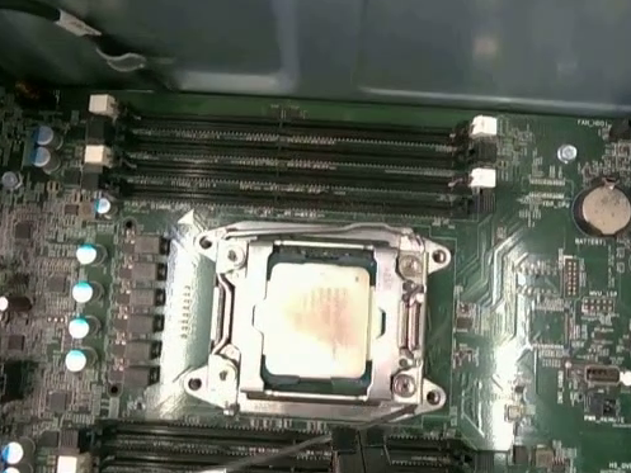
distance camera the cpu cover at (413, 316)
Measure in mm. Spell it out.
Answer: one hundred ninety-three millimetres
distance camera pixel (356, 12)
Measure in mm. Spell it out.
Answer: one hundred fifty-four millimetres
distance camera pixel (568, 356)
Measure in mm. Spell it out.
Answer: one hundred ninety-seven millimetres
